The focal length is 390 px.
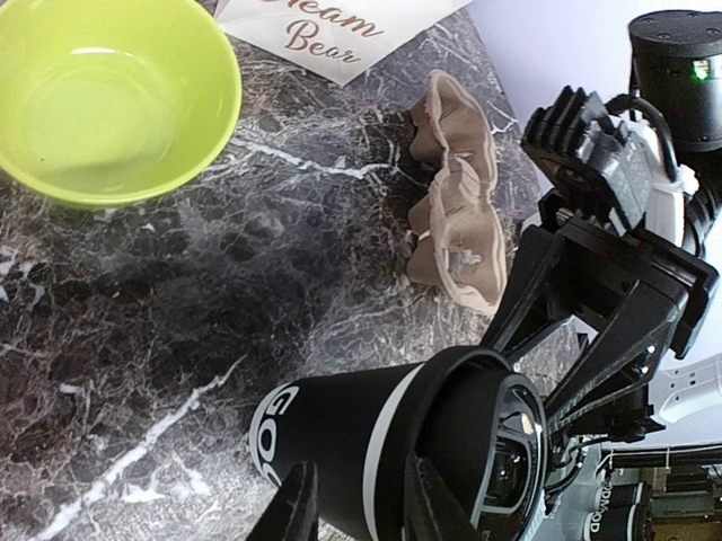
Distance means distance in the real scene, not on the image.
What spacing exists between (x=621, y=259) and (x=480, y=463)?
11.0 cm

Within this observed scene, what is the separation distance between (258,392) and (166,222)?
0.313 feet

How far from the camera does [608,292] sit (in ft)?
0.535

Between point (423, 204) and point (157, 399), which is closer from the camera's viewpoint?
point (157, 399)

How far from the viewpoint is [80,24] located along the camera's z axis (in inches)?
4.62

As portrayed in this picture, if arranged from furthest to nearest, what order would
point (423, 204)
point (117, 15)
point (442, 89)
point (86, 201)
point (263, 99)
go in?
point (442, 89)
point (423, 204)
point (263, 99)
point (117, 15)
point (86, 201)

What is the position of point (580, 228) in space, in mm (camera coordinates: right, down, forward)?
(107, -21, 159)

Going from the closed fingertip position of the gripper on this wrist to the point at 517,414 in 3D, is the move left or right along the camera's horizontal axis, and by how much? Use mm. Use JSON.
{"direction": "right", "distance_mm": 54}

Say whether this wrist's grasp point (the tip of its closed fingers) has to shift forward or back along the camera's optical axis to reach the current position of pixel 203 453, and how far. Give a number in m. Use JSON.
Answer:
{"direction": "forward", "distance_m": 0.066}

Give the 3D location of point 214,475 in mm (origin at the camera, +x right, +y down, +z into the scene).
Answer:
(-65, 97, 159)

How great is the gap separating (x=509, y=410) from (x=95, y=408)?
0.527ft

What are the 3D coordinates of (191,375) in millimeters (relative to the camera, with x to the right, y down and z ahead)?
(-74, 48, 164)

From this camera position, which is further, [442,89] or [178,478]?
[442,89]

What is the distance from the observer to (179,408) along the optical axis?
0.514 ft

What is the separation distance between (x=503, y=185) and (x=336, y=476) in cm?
43.5

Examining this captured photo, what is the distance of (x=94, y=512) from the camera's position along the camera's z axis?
11.7 cm

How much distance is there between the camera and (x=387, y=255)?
27.3 cm

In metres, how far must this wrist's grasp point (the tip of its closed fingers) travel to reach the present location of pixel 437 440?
0.024

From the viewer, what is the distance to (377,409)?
11.6 centimetres

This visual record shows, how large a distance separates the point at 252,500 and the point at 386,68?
353mm

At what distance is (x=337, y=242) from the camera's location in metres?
0.242

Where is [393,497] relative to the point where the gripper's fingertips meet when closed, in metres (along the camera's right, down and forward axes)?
(0.009, 0.008, 0.001)

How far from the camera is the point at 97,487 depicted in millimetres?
121

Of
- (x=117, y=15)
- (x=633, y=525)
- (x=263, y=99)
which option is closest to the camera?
(x=117, y=15)

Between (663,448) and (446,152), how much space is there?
2.491ft

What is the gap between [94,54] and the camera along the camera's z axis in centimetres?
13.4

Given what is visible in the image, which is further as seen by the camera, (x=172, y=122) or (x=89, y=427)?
(x=172, y=122)
